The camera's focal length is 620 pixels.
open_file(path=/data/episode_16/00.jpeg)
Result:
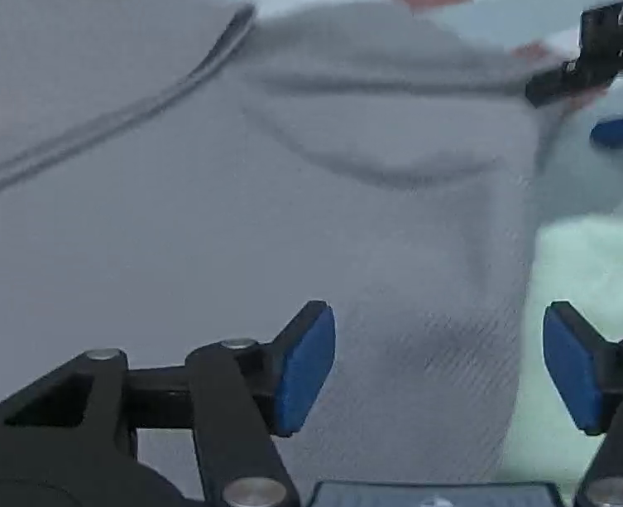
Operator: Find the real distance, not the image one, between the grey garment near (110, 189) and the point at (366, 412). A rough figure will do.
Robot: about 15 cm
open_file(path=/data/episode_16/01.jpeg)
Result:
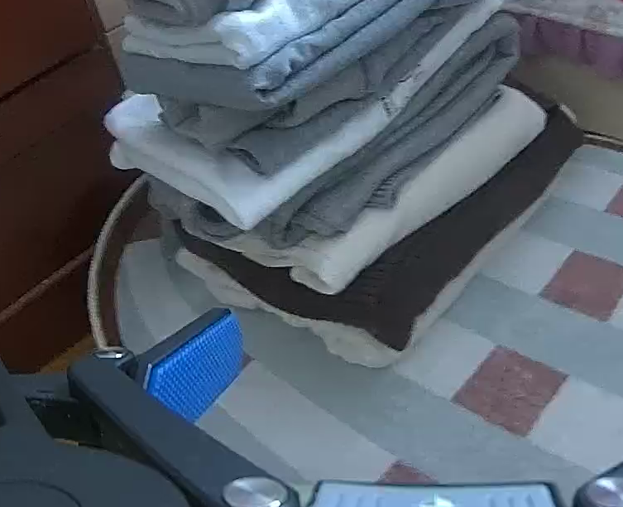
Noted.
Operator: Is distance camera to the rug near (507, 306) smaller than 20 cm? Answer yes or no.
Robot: no
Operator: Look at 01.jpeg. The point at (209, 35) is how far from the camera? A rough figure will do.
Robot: about 31 cm
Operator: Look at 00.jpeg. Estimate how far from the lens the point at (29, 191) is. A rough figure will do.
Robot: about 26 cm
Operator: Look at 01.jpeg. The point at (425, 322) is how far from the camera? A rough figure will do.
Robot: about 50 cm
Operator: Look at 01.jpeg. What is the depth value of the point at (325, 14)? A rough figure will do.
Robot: about 33 cm
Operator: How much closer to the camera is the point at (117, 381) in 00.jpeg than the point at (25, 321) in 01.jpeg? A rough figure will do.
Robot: 52 cm
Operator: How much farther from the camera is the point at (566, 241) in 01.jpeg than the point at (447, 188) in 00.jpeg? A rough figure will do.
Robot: 28 cm
